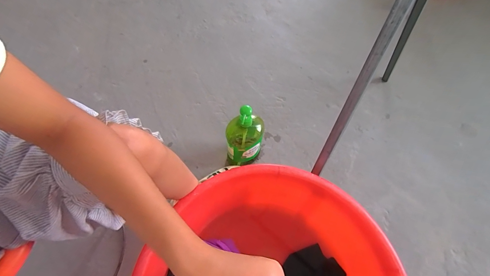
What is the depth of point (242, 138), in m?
0.68
